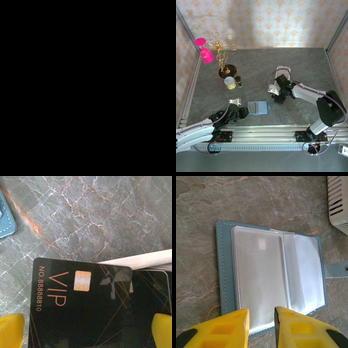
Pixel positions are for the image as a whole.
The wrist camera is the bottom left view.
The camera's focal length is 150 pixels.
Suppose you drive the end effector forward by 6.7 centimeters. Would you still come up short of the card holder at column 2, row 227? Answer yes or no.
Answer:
No
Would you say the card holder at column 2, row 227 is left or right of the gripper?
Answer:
Left
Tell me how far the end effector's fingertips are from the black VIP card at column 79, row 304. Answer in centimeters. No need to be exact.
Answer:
2 centimeters
